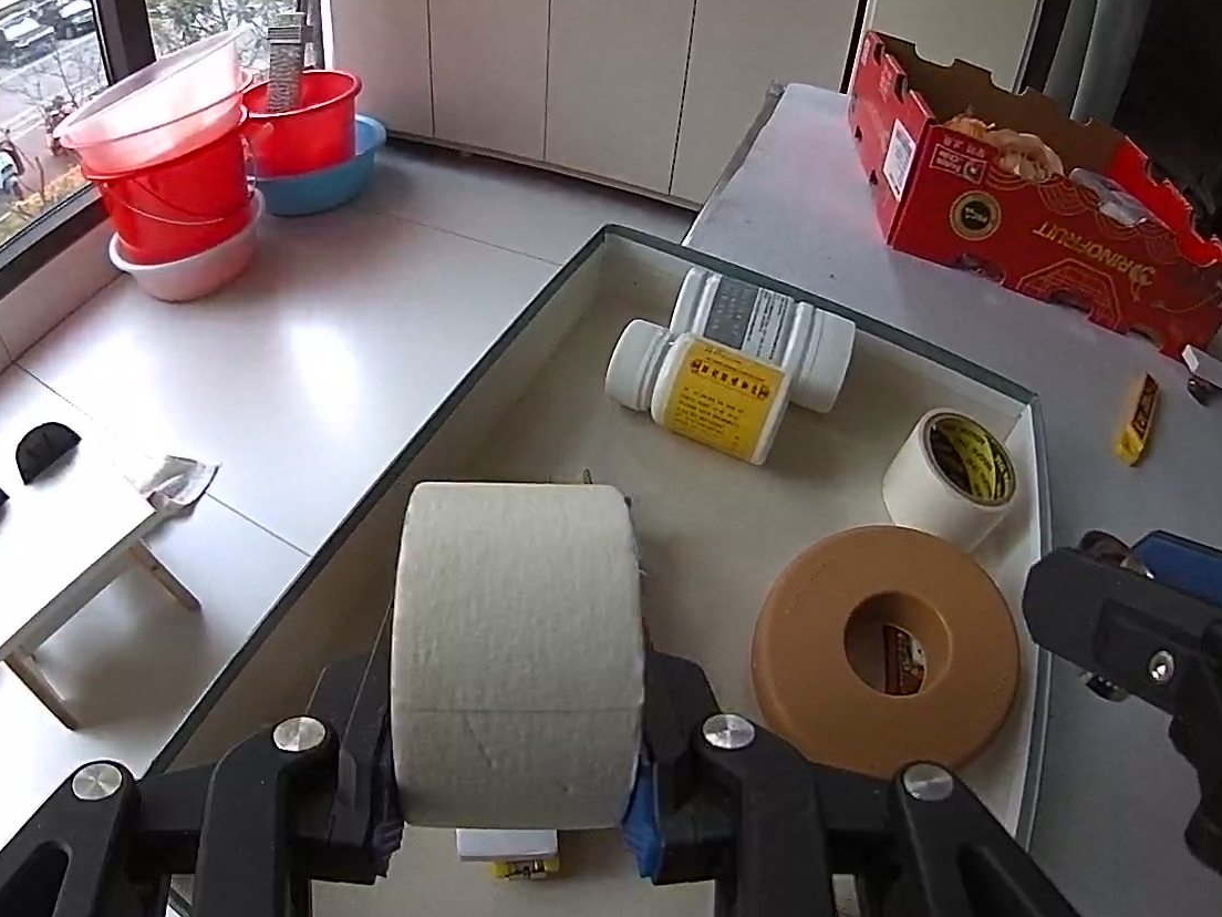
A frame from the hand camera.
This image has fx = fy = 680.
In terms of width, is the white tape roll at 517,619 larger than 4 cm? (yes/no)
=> no
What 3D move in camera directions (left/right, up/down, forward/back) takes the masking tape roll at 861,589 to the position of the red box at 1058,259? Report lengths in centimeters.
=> right: 24.1, up: 15.4, forward: 13.8
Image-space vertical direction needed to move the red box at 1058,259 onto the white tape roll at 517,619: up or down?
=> down
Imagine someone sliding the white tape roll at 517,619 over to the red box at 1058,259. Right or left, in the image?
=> right
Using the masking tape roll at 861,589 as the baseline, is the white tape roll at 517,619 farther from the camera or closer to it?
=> closer
